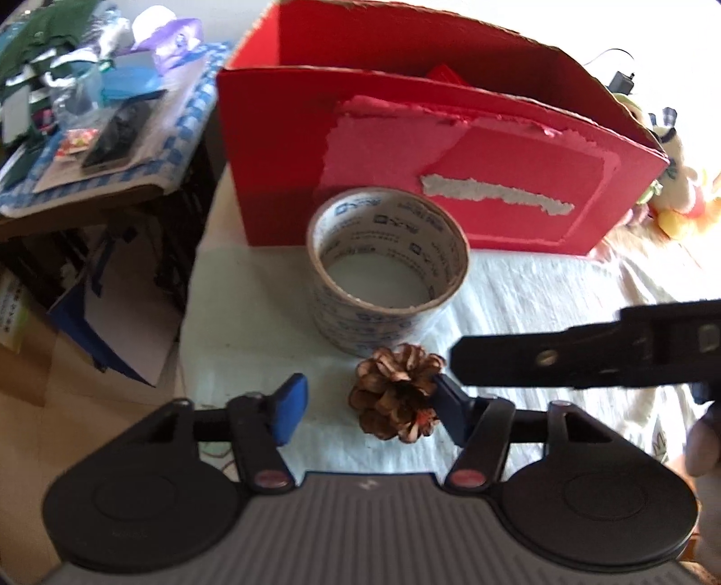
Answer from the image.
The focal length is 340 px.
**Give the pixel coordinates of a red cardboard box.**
(x=451, y=149)

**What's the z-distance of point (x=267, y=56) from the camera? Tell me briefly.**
Close to 19.8 cm.

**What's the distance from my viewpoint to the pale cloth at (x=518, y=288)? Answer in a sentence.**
Its depth is about 23.4 cm.

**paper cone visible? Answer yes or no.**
no

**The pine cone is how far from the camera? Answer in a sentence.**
That's 14.5 cm.

